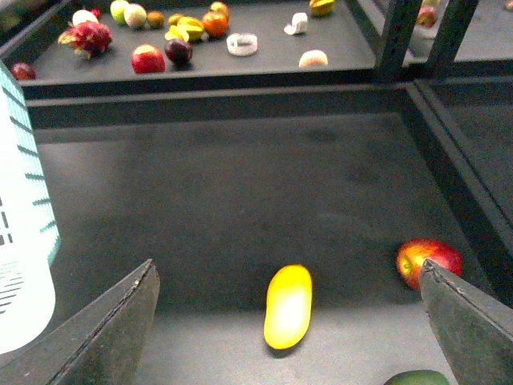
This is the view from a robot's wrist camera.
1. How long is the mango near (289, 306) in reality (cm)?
11.4 centimeters
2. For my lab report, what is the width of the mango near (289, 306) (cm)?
6.1 centimeters
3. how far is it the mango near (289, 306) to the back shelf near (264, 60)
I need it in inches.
30.3 inches
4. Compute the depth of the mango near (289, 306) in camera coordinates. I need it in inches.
16.8 inches
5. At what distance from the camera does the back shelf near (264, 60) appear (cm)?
95.7 centimeters
